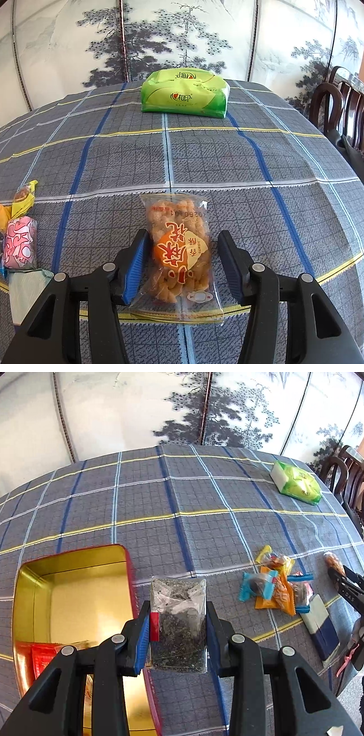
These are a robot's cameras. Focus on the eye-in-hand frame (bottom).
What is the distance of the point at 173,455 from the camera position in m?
0.395

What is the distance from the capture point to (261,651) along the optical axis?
0.066m

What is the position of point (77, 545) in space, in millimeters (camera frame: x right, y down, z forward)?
(-171, -17, 244)

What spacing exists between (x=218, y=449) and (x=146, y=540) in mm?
381

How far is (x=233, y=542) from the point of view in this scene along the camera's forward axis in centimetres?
26.8

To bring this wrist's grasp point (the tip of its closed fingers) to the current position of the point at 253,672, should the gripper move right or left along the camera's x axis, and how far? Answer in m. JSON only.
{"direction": "right", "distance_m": 0.031}

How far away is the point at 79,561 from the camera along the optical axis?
205mm

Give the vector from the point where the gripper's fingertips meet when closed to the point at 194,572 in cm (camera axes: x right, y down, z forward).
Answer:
(2.0, -1.6, 10.3)

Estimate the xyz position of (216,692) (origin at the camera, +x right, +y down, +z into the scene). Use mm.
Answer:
(42, 167, 155)

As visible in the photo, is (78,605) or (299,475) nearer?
(78,605)

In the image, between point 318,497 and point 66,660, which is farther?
point 318,497

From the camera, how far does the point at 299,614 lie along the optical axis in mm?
211

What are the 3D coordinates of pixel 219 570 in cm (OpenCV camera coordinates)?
(5.4, 2.3, 24.1)

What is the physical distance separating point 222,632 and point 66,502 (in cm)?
37.1

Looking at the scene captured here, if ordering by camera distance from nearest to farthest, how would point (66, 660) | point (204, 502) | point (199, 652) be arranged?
1. point (66, 660)
2. point (199, 652)
3. point (204, 502)

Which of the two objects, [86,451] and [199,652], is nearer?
[199,652]

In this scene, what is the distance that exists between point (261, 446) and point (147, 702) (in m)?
0.938

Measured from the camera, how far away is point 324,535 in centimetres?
30.8

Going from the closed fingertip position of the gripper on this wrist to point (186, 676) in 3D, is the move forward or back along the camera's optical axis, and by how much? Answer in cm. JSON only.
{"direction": "forward", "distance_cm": 3.8}

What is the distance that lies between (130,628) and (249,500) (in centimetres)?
33.4

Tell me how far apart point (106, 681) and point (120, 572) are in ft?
0.621

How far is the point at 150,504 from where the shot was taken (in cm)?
29.6

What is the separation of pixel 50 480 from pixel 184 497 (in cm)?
38.0

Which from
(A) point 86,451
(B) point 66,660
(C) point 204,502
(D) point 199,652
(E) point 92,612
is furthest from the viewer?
(A) point 86,451

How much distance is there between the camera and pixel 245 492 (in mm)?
339

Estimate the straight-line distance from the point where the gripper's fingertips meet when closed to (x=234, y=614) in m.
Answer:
0.115

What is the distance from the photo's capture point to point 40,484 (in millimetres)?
334
